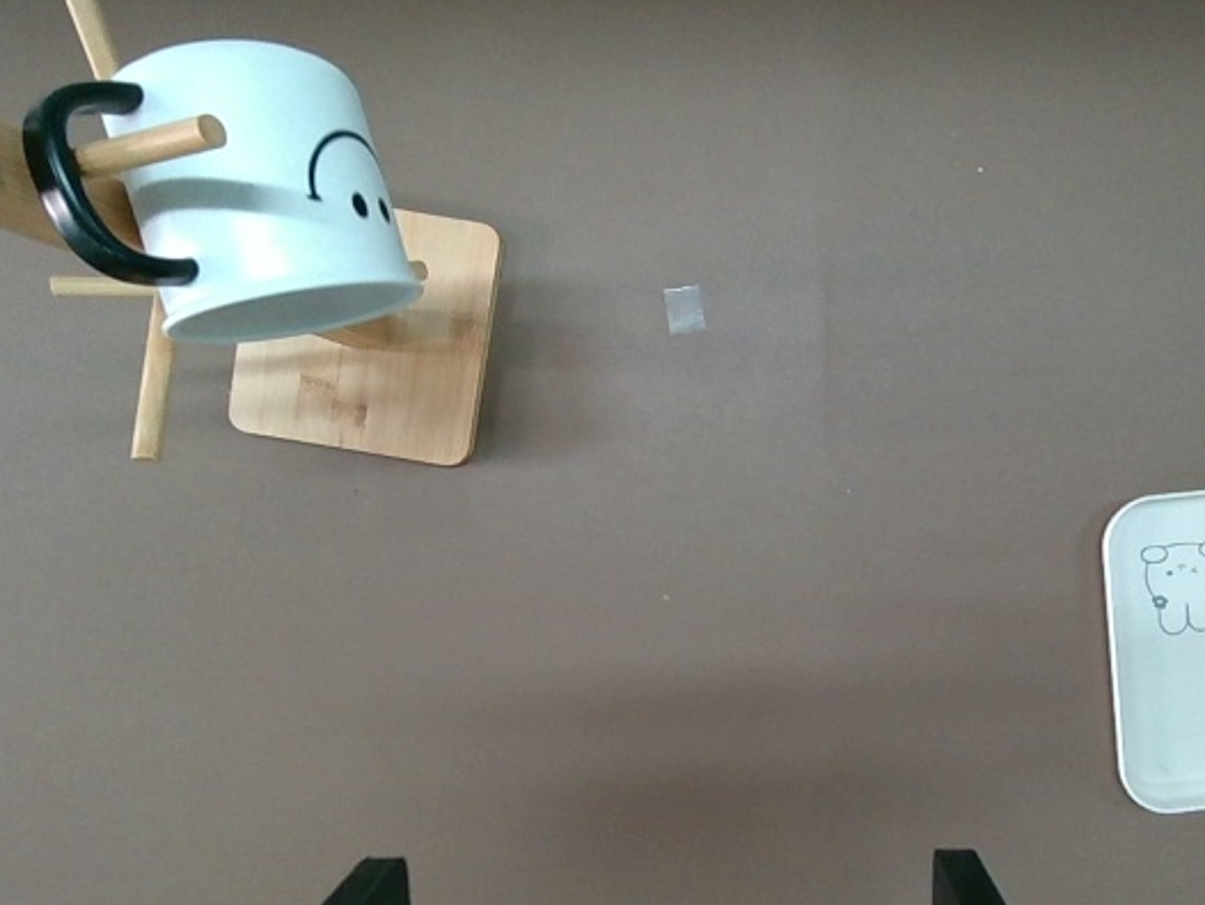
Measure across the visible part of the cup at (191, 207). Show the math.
Physical span ≈ 11.0 cm
Edges: (72, 247), (372, 149)
Apparent span = √((372 - 72)² + (247 - 149)²) = 316 px
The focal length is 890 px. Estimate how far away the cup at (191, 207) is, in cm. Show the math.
Depth = focal length · physical span / apparent span = 890 · 11.0 / 316 = 31.0 cm
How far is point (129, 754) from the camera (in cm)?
60.4
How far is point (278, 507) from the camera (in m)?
0.595
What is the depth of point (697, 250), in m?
0.586
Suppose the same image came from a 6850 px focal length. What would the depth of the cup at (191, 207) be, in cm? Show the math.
Depth = focal length · physical span / apparent span = 6850 · 11.0 / 316 = 238.4 cm
